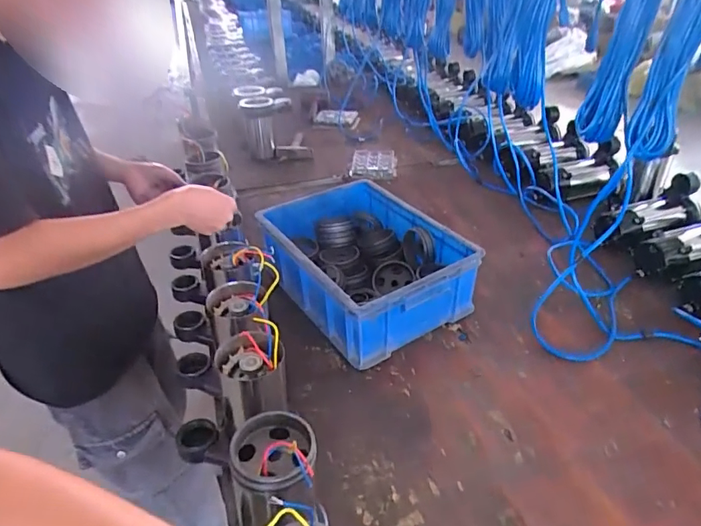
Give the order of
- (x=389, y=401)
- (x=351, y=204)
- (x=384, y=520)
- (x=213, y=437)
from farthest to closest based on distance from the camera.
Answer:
(x=351, y=204)
(x=389, y=401)
(x=213, y=437)
(x=384, y=520)

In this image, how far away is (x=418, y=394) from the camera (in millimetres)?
825

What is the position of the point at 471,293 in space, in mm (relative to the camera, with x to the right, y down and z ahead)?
(238, 61, 940)

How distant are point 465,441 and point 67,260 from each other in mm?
639

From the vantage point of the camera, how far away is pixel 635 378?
2.695ft

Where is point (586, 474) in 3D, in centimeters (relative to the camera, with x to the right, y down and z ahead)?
(34.7, 31.1, 69.4)

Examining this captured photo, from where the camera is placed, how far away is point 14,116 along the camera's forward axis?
2.083ft

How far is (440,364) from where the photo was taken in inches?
34.51

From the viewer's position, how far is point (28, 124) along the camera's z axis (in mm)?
667

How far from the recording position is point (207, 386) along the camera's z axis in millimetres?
820

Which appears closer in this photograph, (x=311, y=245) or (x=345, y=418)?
(x=345, y=418)

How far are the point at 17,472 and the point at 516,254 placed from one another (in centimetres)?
92.6

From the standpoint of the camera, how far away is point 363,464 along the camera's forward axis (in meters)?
0.705

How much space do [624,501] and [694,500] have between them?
0.310 ft

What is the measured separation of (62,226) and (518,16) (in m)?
1.083

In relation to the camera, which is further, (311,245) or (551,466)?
(311,245)

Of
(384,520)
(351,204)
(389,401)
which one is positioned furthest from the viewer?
(351,204)

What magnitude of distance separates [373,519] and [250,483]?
240 mm

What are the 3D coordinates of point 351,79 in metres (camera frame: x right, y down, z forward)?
(0.006, -0.852, 2.249)

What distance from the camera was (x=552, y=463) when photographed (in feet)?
2.325

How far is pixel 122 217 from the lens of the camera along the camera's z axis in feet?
2.430

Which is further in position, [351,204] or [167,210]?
[351,204]

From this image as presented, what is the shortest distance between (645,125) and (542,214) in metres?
0.597
